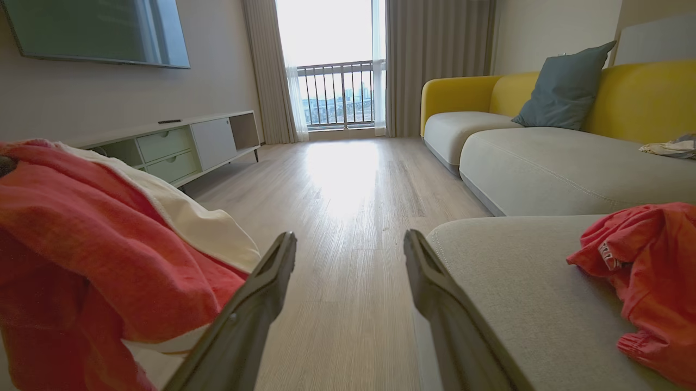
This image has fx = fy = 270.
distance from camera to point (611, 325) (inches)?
about 10.6 inches
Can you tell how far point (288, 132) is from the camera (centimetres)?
about 362.8 centimetres
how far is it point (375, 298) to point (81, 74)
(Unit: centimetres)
about 182.5 centimetres
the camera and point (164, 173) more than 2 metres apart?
no
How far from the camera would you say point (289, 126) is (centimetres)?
about 359.0 centimetres
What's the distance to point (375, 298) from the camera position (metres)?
about 0.841 metres
